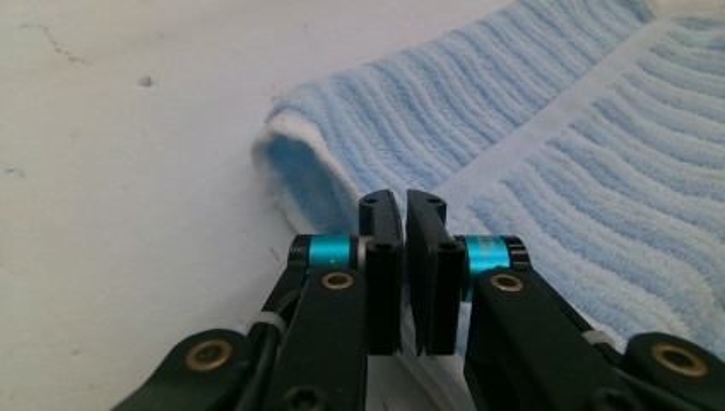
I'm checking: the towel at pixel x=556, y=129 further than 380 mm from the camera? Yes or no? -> no
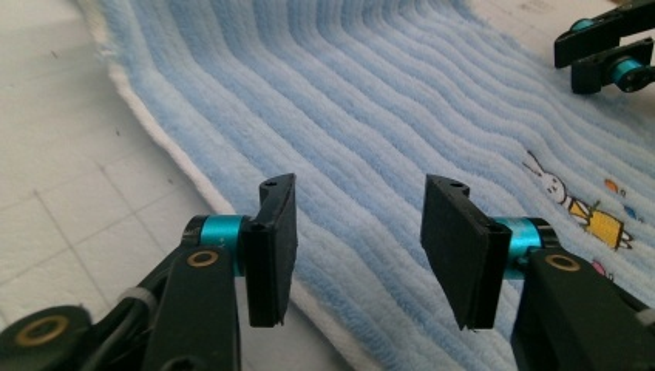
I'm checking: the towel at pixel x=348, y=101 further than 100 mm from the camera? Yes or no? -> yes
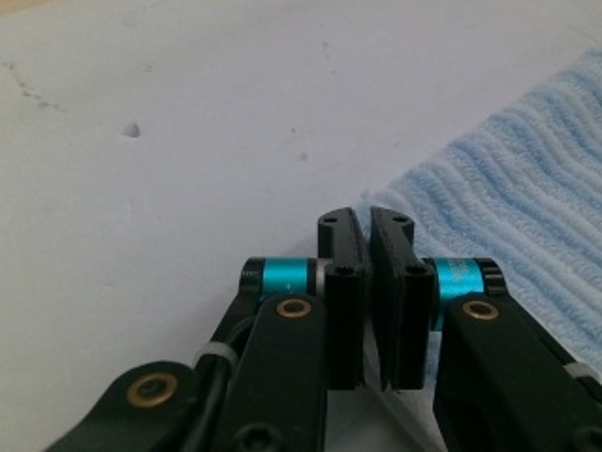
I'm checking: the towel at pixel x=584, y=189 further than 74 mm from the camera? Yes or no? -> yes
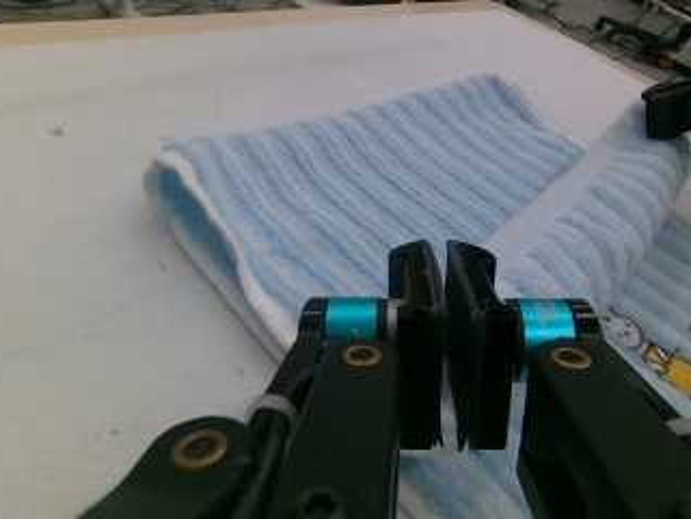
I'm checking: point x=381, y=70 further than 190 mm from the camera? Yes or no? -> yes
